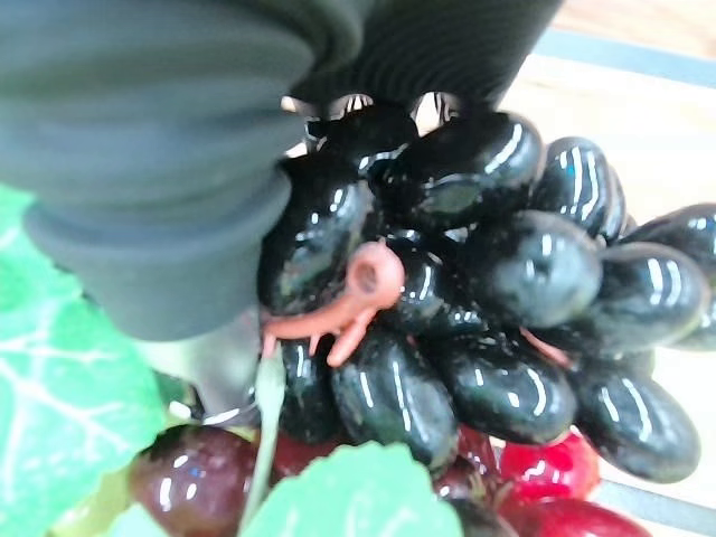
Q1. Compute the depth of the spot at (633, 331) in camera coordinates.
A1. 6.5 cm

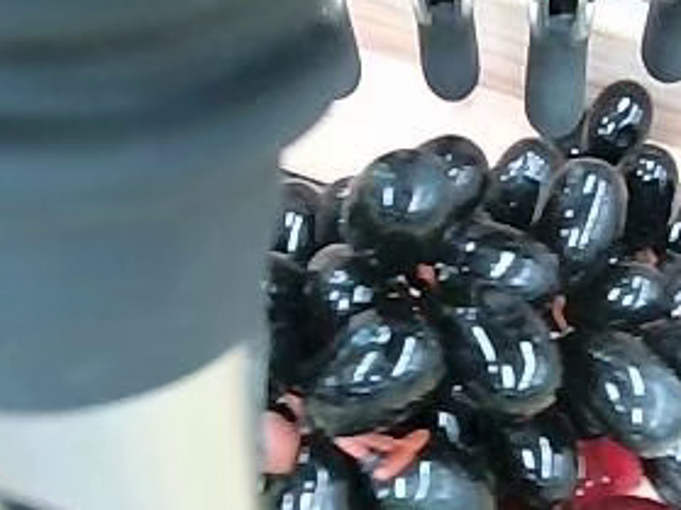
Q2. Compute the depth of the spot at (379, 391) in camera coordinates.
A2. 16.3 cm

